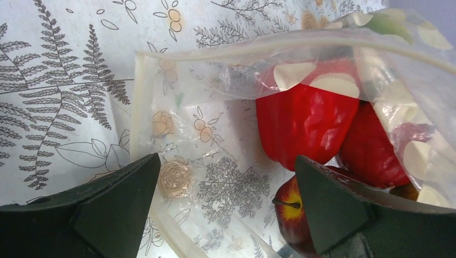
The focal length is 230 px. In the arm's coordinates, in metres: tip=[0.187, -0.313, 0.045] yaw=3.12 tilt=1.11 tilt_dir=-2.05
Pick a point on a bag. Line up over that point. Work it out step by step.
Bag: pixel (195, 126)
Going straight down, the gripper lands at: (193, 158)
Error right in the picture ~ 0.001 m
Error up in the picture ~ 0.025 m
Picture right, in the arm's axes = (cos(yaw), sin(yaw)) = (cos(3.12), sin(3.12)) = (-1.000, 0.022)
Picture up, in the arm's axes = (-sin(yaw), cos(yaw)) = (-0.022, -1.000)
Move = error right * picture right + error up * picture up = 0.001 * (-1.000, 0.022) + 0.025 * (-0.022, -1.000) = (-0.002, -0.025) m
New position = tip + move = (0.187, -0.313) + (-0.002, -0.025) = (0.185, -0.338) m
Length of the move = sqrt((-0.002)**2 + (-0.025)**2) = 0.025 m
Lined up before the move (within 0.02 m)? 0.025 >= 0.02, so no
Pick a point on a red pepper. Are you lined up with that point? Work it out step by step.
Red pepper: pixel (304, 114)
Going straight down, the gripper lands at: (193, 158)
Error right in the picture ~ 0.049 m
Error up in the picture ~ 0.032 m
Picture right, in the arm's axes = (cos(yaw), sin(yaw)) = (cos(3.12), sin(3.12)) = (-1.000, 0.022)
Picture up, in the arm's axes = (-sin(yaw), cos(yaw)) = (-0.022, -1.000)
Move = error right * picture right + error up * picture up = 0.049 * (-1.000, 0.022) + 0.032 * (-0.022, -1.000) = (-0.050, -0.031) m
New position = tip + move = (0.187, -0.313) + (-0.050, -0.031) = (0.137, -0.344) m
Length of the move = sqrt((-0.050)**2 + (-0.031)**2) = 0.059 m
Lined up (within 0.02 m)? 0.059 >= 0.02, so no
